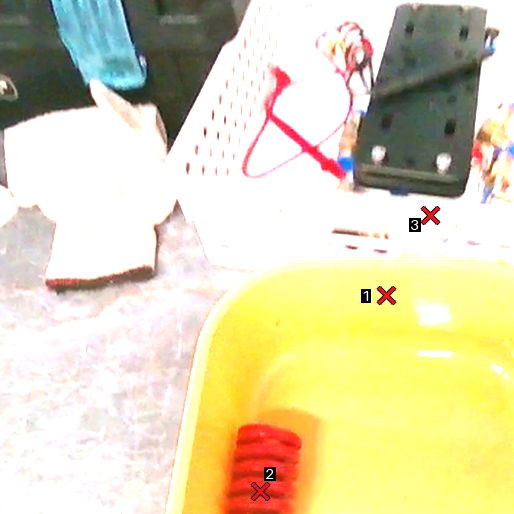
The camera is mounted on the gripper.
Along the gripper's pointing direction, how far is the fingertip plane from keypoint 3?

~14.8 cm.

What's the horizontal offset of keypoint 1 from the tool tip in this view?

Right by 6.6 cm.

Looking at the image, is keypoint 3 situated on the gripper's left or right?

Right.

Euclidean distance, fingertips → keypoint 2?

~15.9 cm.

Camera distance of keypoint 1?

~26.2 cm.

